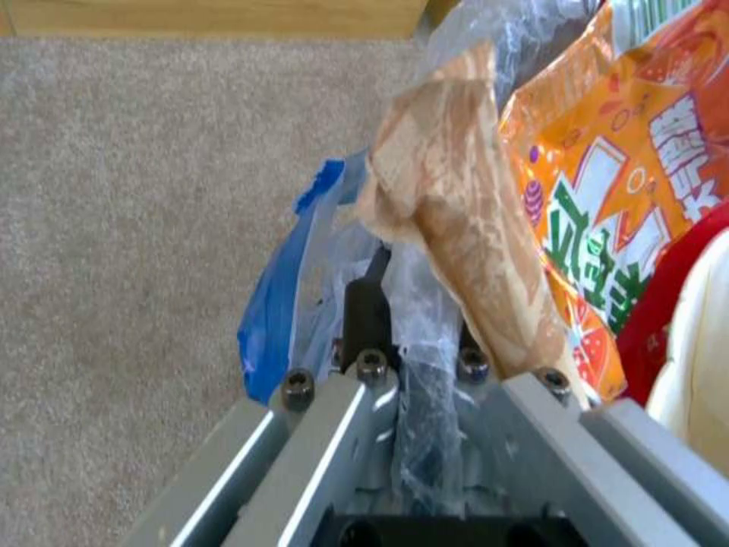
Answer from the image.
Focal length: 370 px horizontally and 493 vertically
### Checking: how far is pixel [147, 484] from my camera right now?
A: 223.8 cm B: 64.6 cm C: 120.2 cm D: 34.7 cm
D: 34.7 cm

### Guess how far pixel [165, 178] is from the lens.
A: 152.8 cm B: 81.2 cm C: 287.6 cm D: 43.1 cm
D: 43.1 cm

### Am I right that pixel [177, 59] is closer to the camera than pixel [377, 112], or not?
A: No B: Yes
B: Yes

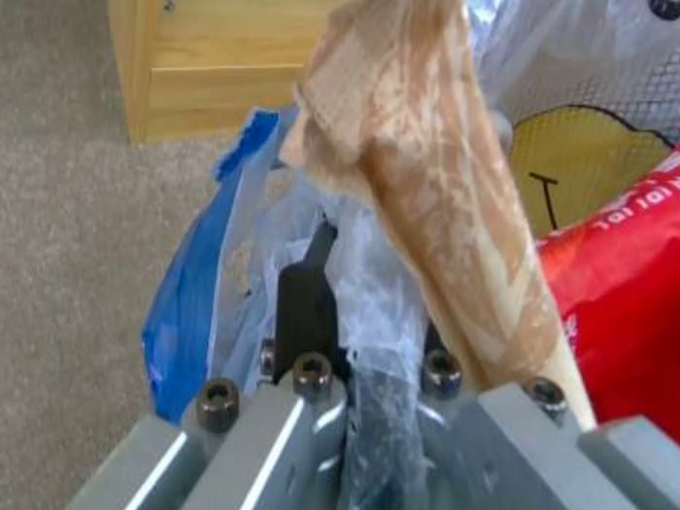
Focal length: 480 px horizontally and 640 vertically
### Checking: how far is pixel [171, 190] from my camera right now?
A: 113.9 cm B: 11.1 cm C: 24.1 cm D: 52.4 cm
D: 52.4 cm

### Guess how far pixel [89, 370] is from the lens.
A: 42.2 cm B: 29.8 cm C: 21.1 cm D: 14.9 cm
A: 42.2 cm

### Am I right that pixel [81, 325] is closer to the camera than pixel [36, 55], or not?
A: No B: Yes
B: Yes

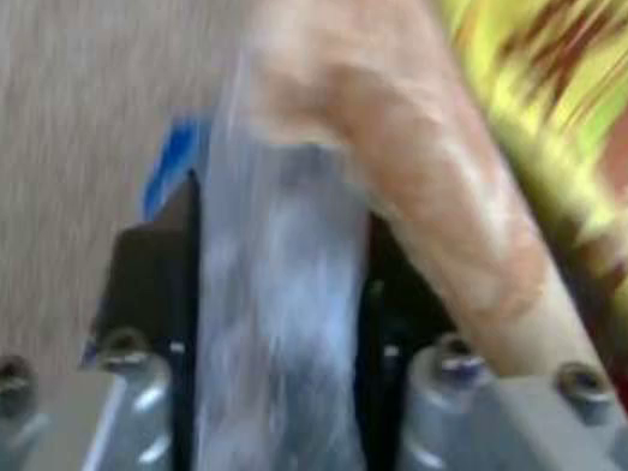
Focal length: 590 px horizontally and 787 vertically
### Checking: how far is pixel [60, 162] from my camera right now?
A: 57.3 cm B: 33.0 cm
B: 33.0 cm

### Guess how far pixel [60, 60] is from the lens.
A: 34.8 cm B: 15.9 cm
A: 34.8 cm

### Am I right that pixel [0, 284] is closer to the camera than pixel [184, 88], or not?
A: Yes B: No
A: Yes

